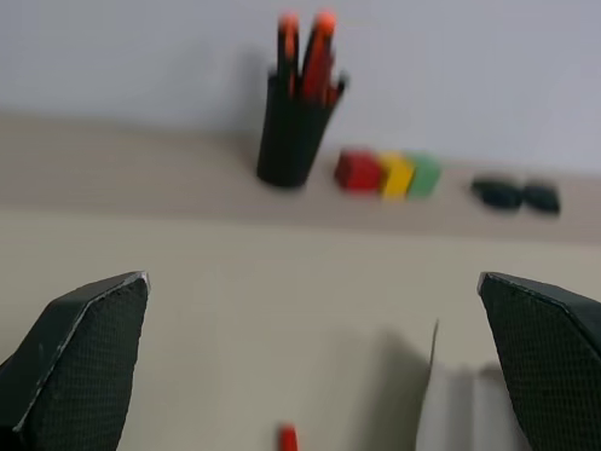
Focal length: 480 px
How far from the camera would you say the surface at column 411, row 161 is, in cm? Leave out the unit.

58.9

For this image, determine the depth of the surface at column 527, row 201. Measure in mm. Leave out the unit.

656

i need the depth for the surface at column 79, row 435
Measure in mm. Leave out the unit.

65

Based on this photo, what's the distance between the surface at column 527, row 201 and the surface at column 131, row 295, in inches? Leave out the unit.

25.9

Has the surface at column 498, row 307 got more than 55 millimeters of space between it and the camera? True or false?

true

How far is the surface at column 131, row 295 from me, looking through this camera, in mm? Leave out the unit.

92

